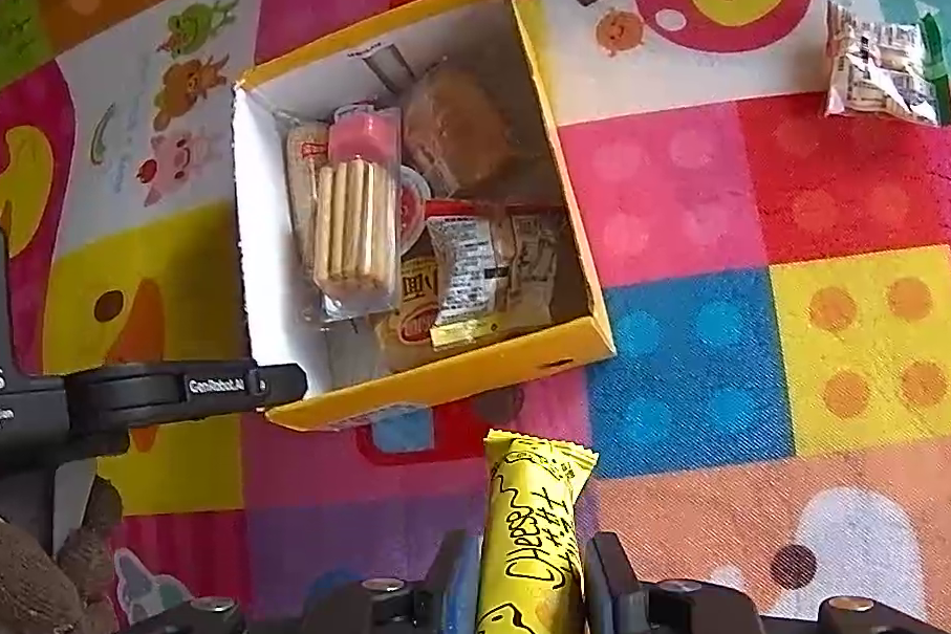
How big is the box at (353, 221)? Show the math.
Actual size ≈ 16.5 cm
Edge pixels: (240, 253), (563, 163)
Size in pixels = sqrt((563 - 240)^2 + (253 - 163)^2) = 335 px
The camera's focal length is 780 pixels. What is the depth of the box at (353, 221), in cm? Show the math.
Depth = focal length * actual size / size in pixels = 780 * 16.5 / 335 = 38.4 cm
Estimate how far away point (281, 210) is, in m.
0.389
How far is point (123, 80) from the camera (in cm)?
52.3
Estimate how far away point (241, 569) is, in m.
0.412
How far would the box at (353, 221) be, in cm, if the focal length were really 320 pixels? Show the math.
Depth = focal length * actual size / size in pixels = 320 * 16.5 / 335 = 15.8 cm
